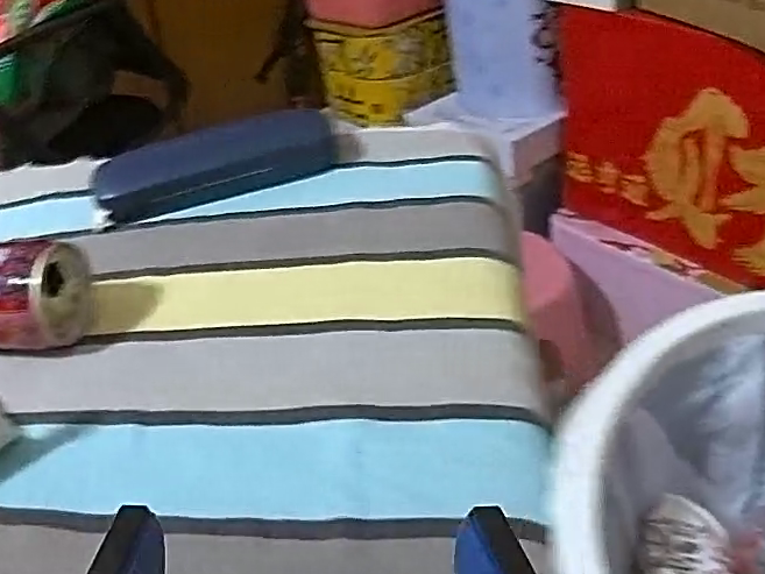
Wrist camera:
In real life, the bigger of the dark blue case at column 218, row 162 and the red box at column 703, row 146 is the red box.
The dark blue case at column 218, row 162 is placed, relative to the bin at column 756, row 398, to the left in this shot.
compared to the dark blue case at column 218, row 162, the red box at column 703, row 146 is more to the right in this shot.
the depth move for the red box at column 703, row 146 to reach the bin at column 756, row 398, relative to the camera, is closer
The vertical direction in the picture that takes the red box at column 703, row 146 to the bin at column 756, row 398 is down.
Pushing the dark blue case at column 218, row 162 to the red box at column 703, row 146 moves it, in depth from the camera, farther
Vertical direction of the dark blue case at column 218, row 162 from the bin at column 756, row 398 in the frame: up
